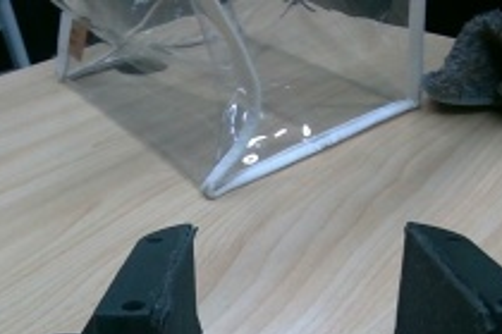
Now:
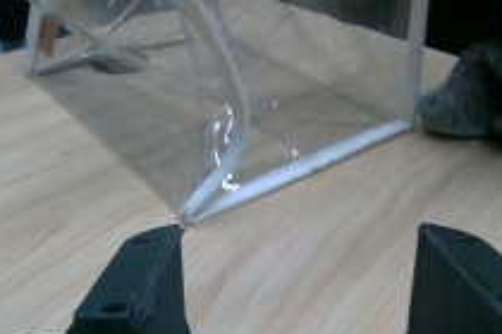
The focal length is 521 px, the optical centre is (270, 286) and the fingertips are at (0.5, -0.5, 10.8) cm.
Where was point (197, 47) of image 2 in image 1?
[215, 43]
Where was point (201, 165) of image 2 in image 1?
[221, 146]
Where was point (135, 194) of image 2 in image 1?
[160, 175]
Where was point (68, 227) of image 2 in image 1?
[102, 205]
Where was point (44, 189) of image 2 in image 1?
[79, 175]
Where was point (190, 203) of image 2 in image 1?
[210, 179]
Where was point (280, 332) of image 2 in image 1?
[295, 283]
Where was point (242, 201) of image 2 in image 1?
[259, 176]
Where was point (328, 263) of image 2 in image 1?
[339, 225]
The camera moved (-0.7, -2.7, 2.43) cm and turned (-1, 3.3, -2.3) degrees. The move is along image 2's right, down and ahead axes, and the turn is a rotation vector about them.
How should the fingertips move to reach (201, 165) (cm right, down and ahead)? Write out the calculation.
Match in image 1: (221, 146)
Lens distortion: small
With the camera's turn undone = (221, 146) rotated by (1, -3.3, 2.3) degrees = (196, 133)
Disparity in y = 133 - 165 = -32 px
Pixels from centre = 133 - 286 = -153 px
Depth = (focal length * move down - pixels from centre * move ahead) / disparity = (521 * (-2.7) - (-153) * 2.43) / (-32) = (-1406.7 - (-371.79)) / (-32) = -1034.91 / (-32) = 32.3 cm
Right of the camera = (x - centre x) * depth / focal length = (201 - 270) * 32.3 / 521 = -4.3 cm
Down from the camera = (y - centre y) * depth / focal length = (165 - 286) * 32.3 / 521 = -7.5 cm
Offset = (right, down, depth) - fingertips = (-4.3, -7.5, 32.3) - (0.5, -0.5, 10.8) = (-4.8, -7.0, 21.5) cm
Would closing now pinch that exact spot? no
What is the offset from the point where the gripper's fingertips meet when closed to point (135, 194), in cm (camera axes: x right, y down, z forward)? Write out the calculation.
Match in image 1: (160, 175)
Lens distortion: small
With the camera's turn undone = (160, 175) rotated by (1, -3.3, 2.3) degrees = (133, 159)
Disparity in y = 159 - 194 = -35 px
Pixels from centre = 159 - 286 = -127 px
Depth = (focal length * move down - pixels from centre * move ahead) / disparity = (521 * (-2.7) - (-127) * 2.43) / (-35) = (-1406.7 - (-308.61)) / (-35) = -1098.09 / (-35) = 31.4 cm
Right of the camera = (x - centre x) * depth / focal length = (135 - 270) * 31.4 / 521 = -8.1 cm
Down from the camera = (y - centre y) * depth / focal length = (194 - 286) * 31.4 / 521 = -5.5 cm
Offset = (right, down, depth) - fingertips = (-8.1, -5.5, 31.4) - (0.5, -0.5, 10.8) = (-8.6, -5.0, 20.6) cm
Would closing now pinch that exact spot? no
